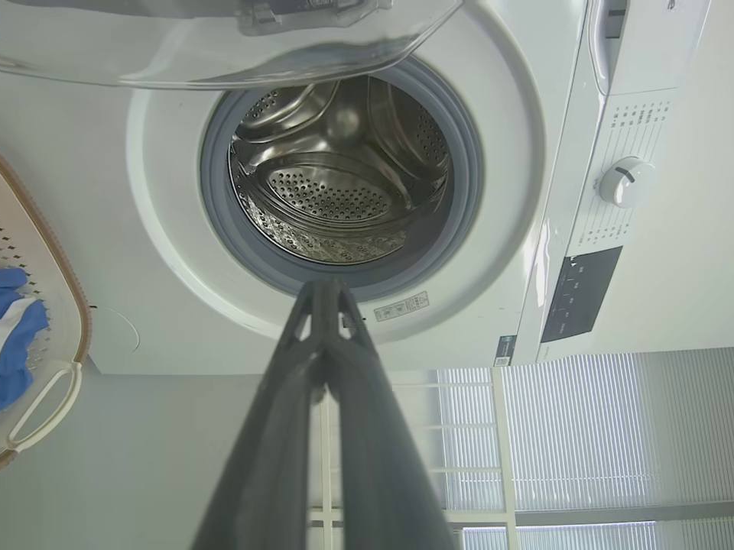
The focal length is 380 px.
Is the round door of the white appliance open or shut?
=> The door is open.
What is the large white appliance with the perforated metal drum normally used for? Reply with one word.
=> Washing
camera to the dark panel at (579, 293) distance pls
(Unit: cm)
=> 55.5 cm
From the viewpoint of this shot, is point (253, 75) under 20 cm away? Answer yes or no.
=> no
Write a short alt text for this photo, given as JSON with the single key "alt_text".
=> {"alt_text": "A white front-loading washing machine with its door open and its metal drum visible, beside a basket holding blue fabric, with a gripper in the foreground."}
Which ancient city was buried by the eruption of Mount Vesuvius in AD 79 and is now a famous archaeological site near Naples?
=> The city was Pompeii.
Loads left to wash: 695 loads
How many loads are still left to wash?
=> There are 695 loads left to wash.
Checking: how far is the white knob at (625, 182) from my camera right now? (Unit: cm)
=> 44.6 cm
